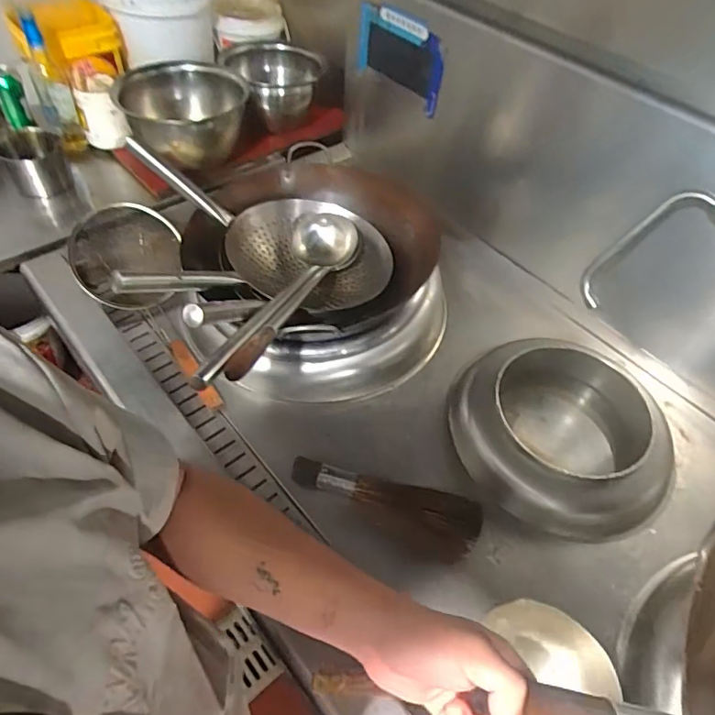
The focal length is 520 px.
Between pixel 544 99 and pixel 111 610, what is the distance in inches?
46.33

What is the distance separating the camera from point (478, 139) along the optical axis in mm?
1227

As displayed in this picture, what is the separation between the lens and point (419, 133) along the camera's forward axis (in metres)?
1.283

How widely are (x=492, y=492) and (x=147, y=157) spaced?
0.881m

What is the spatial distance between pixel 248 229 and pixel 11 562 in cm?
90.3

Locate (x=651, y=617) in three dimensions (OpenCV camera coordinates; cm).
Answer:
(41.9, 37.0, 73.6)

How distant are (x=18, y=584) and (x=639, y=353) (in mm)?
1127

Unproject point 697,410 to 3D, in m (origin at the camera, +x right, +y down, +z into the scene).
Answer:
(0.629, 0.098, 0.957)

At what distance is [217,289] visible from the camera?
88.2cm

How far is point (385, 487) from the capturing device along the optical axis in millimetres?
793

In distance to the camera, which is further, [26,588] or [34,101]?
[34,101]

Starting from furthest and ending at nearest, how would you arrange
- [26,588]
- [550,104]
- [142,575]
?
[550,104] > [142,575] > [26,588]

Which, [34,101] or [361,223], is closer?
[361,223]

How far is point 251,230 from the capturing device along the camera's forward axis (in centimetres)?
105.9

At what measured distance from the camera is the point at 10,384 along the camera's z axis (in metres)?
0.258

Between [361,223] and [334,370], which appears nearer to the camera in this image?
[334,370]

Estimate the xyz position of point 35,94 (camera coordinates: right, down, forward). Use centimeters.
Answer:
(-81.1, -66.1, 130.0)

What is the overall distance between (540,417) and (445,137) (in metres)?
0.714

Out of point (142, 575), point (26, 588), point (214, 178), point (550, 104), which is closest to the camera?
point (26, 588)

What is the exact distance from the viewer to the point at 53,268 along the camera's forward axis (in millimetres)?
1043

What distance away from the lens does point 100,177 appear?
135.2 centimetres

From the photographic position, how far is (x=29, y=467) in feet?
0.843

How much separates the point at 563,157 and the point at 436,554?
0.885m
